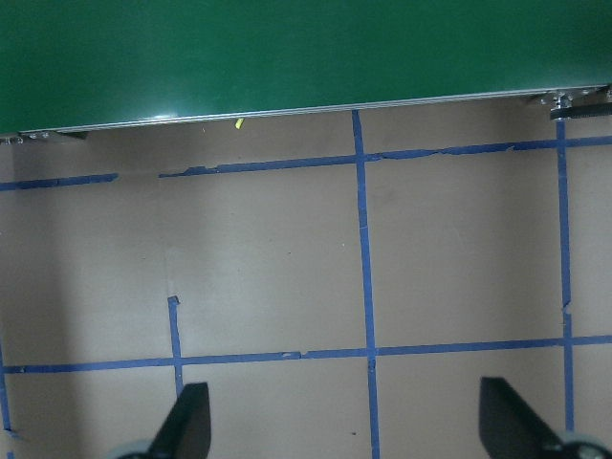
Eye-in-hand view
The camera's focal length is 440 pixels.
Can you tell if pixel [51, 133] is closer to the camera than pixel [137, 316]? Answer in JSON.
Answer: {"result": true}
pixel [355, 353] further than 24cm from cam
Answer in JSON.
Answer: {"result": true}
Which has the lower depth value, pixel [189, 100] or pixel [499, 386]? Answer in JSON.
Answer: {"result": "pixel [499, 386]"}
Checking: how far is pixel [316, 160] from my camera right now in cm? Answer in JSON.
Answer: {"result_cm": 54.3}
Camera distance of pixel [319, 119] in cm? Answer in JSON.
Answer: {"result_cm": 54.0}
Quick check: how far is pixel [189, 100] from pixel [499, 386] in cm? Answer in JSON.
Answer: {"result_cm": 42.7}
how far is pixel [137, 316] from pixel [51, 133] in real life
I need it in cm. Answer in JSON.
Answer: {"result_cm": 24.1}
